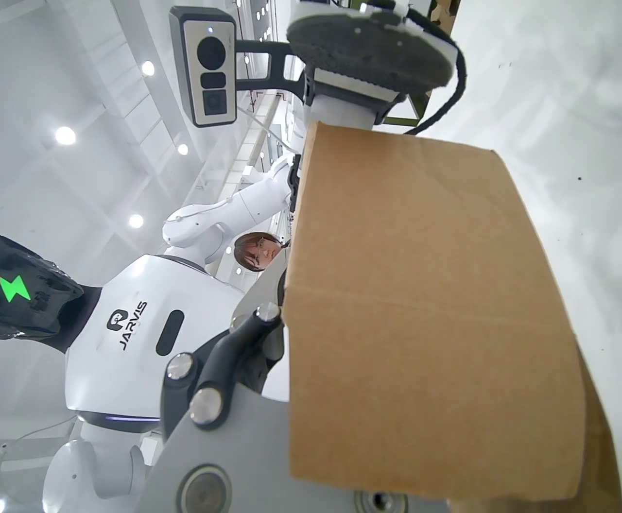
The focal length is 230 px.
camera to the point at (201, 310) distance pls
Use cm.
Approximately 39.6 cm.
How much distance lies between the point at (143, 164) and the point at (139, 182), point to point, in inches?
Approximately 12.8 in.
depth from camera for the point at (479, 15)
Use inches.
Approximately 11.0 in.
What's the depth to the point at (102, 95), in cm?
Approximately 339.8 cm.
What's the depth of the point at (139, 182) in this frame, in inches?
Approximately 164.5 in.
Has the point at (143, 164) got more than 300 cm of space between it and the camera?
Yes.
